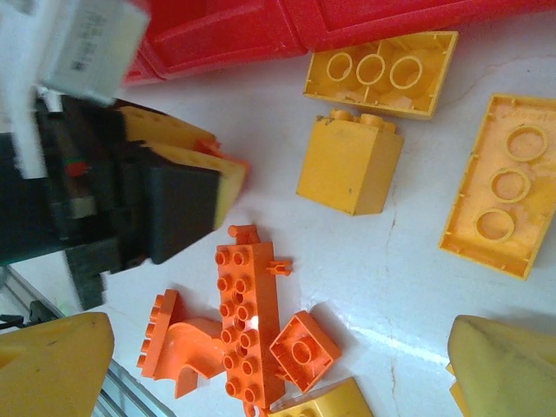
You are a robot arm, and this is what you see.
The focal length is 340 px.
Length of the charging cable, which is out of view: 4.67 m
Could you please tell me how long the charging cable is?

4.67 m

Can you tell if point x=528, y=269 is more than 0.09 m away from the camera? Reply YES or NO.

YES

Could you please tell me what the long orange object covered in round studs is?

A toy building brick

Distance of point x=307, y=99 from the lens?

0.195 m.

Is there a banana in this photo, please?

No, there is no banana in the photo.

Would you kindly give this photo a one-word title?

Bricks

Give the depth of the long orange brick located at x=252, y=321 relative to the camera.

Looks like 0.201 m.

